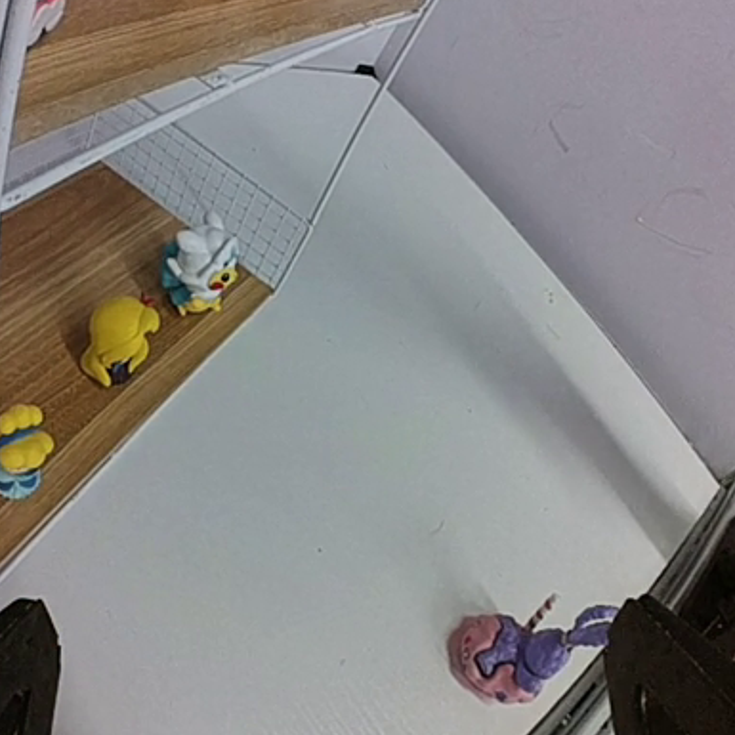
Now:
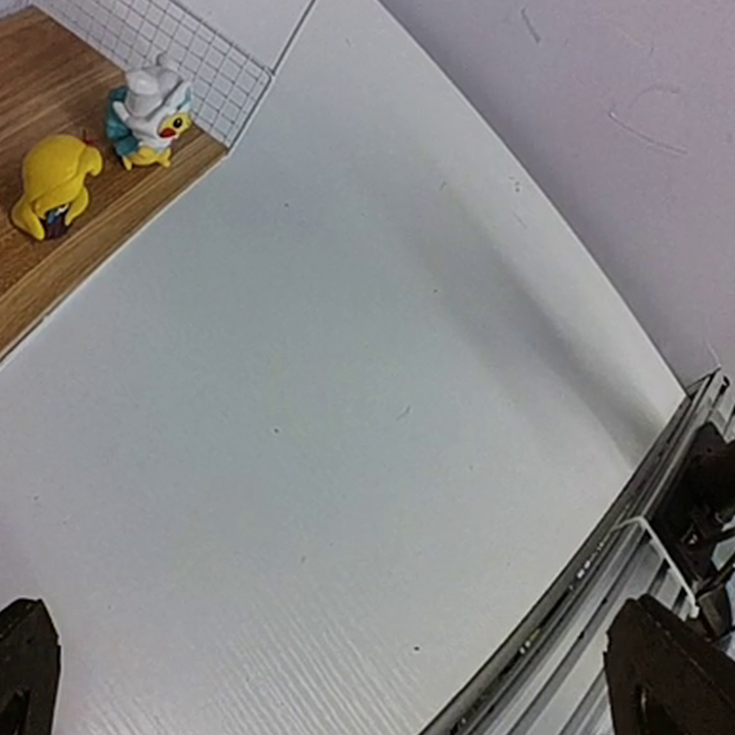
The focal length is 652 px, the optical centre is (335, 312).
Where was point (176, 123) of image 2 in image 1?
[224, 277]
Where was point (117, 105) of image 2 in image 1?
[170, 261]
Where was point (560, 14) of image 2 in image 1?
[585, 124]
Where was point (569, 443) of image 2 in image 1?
[598, 546]
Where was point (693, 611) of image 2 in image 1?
hidden
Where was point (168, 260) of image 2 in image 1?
[222, 398]
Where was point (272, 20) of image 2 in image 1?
[312, 151]
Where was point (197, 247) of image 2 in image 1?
[247, 385]
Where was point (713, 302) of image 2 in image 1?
out of view
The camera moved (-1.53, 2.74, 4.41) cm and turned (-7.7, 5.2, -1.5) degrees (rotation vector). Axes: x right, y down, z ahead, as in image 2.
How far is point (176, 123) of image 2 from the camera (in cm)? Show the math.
Same point in image 1: (224, 277)
Lens distortion: too large to triangulate
Depth ≈ 34.4 cm
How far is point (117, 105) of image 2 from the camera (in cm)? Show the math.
Same point in image 1: (170, 261)
Lens distortion: too large to triangulate
Depth ≈ 33.4 cm
